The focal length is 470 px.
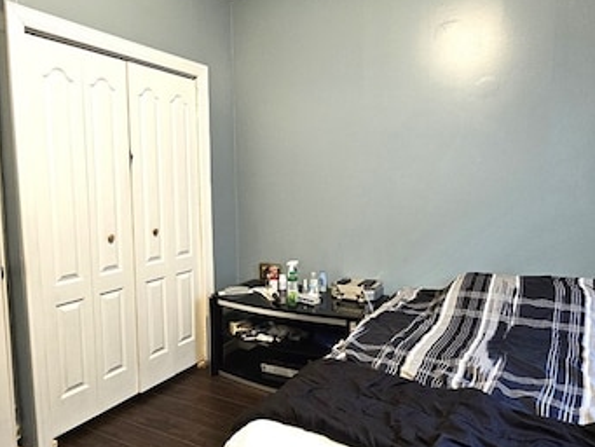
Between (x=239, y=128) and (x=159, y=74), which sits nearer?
(x=159, y=74)

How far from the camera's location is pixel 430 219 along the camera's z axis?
9.38ft

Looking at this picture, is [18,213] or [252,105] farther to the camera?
[252,105]

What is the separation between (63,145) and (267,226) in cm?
151

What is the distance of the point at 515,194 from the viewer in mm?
2645

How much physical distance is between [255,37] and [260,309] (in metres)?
1.91

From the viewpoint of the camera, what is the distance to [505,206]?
2671mm

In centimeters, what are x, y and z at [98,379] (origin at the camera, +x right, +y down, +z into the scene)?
(-109, 85, 248)

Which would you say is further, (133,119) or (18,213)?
(133,119)

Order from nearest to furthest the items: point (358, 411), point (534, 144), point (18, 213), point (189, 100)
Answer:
point (358, 411) < point (18, 213) < point (534, 144) < point (189, 100)

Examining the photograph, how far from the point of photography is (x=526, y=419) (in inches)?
51.2

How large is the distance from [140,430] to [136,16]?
7.45ft

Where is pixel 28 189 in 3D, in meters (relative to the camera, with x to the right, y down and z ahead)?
(-1.22, -0.15, 2.12)

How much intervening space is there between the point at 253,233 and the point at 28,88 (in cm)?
176

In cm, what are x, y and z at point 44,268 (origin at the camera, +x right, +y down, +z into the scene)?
(-120, 22, 220)

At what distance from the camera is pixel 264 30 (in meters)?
3.35

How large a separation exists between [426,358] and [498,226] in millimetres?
1234

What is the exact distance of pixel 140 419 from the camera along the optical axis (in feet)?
8.22

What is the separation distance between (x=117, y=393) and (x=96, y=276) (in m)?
0.70

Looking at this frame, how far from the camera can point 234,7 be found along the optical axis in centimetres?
346

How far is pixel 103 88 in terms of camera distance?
249 centimetres

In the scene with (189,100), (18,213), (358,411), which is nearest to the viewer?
(358,411)

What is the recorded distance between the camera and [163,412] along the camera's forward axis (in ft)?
8.48
